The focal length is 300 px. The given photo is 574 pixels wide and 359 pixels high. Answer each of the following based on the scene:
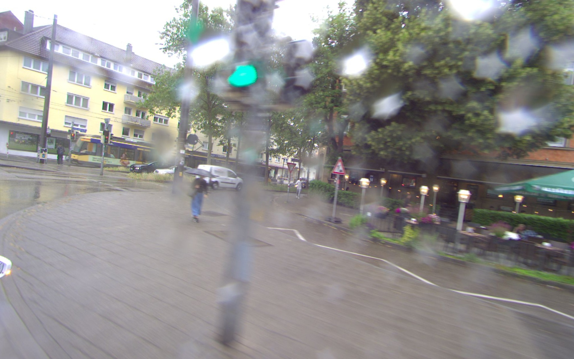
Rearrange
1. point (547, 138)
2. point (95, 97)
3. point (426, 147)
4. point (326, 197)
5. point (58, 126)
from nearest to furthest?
point (547, 138) → point (426, 147) → point (326, 197) → point (58, 126) → point (95, 97)

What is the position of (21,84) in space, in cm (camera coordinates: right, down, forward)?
(-3021, -1124, 3333)

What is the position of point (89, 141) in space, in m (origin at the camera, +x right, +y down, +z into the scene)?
(-20.07, -4.45, 29.77)

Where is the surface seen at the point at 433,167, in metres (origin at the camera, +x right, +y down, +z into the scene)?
(8.44, -1.10, 17.19)

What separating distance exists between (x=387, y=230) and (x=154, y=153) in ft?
99.6

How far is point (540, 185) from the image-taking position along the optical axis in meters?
9.25

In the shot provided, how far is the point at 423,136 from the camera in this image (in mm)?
13382

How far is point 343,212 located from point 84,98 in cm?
3766

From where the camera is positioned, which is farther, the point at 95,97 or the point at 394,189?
the point at 95,97

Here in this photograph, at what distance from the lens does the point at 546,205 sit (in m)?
18.9

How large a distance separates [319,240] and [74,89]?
1639 inches

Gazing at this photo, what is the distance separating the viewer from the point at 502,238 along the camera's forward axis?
873cm

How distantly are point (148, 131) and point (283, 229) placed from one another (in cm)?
4153

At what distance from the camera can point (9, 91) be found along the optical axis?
32.7m

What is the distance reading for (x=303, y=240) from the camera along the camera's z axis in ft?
28.4

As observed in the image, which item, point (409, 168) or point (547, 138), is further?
point (409, 168)

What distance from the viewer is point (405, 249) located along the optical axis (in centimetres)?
1040

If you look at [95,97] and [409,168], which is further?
[95,97]

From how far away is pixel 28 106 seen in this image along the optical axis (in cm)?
3402

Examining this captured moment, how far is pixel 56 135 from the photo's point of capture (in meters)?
36.0

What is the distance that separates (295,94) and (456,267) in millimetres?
8606

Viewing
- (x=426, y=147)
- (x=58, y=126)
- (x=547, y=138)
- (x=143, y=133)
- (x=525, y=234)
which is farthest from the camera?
(x=143, y=133)

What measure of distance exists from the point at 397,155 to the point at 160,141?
41.7m
